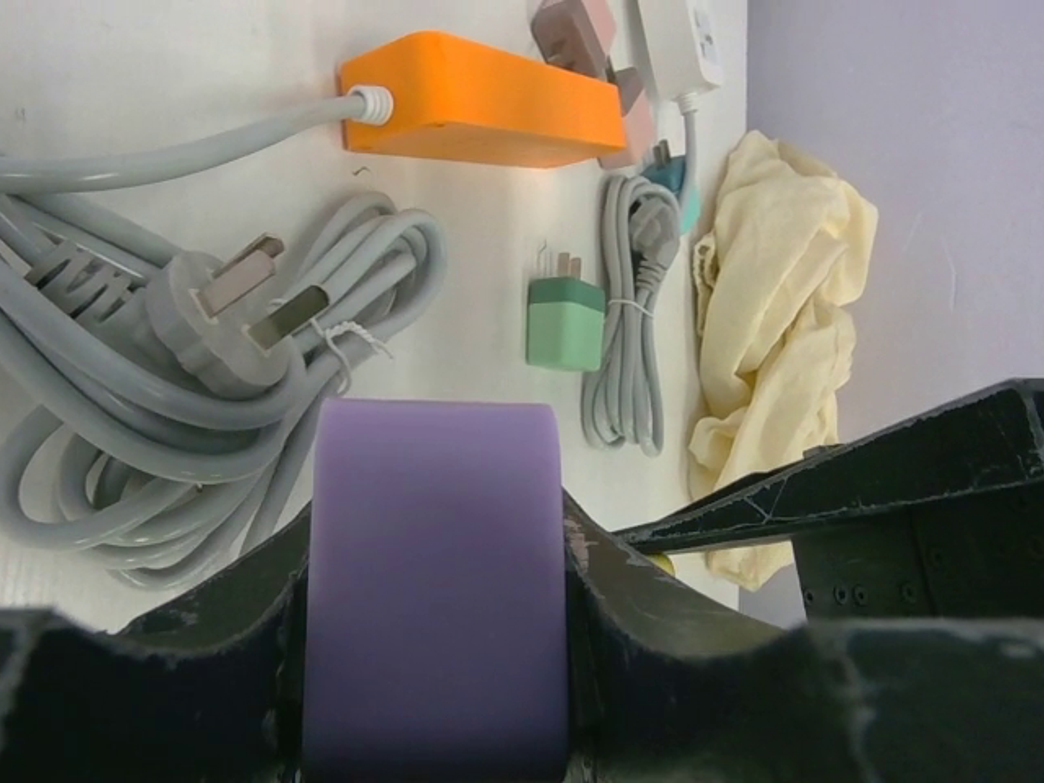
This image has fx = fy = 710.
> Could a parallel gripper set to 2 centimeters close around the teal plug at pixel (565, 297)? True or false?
false
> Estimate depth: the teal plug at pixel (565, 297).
From where the picture was taken, the teal plug at pixel (565, 297) is about 35.7 centimeters away.
